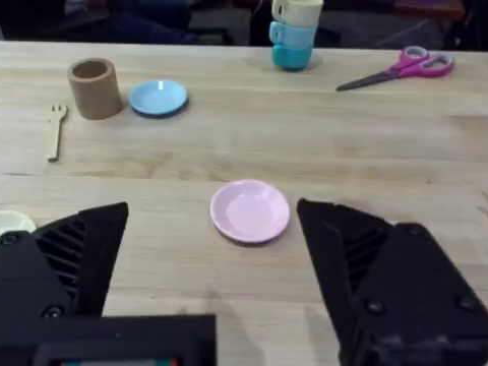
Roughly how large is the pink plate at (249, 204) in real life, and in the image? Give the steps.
Actual span ≈ 7.7 cm
Opposite edges: (210, 211), (289, 211)
Apparent span = 289 − 210 = 79 px
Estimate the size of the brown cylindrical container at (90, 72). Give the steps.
Actual span ≈ 7.8 cm
Opposite edges: (88, 59), (101, 118)
Apparent span = √((101 − 88)² + (118 − 59)²) = 60 px
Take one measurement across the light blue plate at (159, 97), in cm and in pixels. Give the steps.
Actual span ≈ 7.8 cm
Opposite edges: (129, 98), (186, 98)
Apparent span = 186 − 129 = 57 px
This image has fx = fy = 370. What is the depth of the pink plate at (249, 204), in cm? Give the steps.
Distance = focal length × actual span ÷ apparent span = 370 × 7.7 ÷ 79 = 36.1 cm
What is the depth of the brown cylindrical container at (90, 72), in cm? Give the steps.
Distance = focal length × actual span ÷ apparent span = 370 × 7.8 ÷ 60 = 48.1 cm
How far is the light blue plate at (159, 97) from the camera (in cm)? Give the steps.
Distance = focal length × actual span ÷ apparent span = 370 × 7.8 ÷ 57 = 50.6 cm
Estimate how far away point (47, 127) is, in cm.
47.9
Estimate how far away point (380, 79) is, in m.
0.548
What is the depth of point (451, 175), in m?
0.417
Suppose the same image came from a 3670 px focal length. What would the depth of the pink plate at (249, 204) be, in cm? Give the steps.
Distance = focal length × actual span ÷ apparent span = 3670 × 7.7 ÷ 79 = 357.7 cm
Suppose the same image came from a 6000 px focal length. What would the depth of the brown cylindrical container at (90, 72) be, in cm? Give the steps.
Distance = focal length × actual span ÷ apparent span = 6000 × 7.8 ÷ 60 = 780.0 cm
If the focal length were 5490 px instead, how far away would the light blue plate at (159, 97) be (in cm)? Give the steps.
Distance = focal length × actual span ÷ apparent span = 5490 × 7.8 ÷ 57 = 751.3 cm
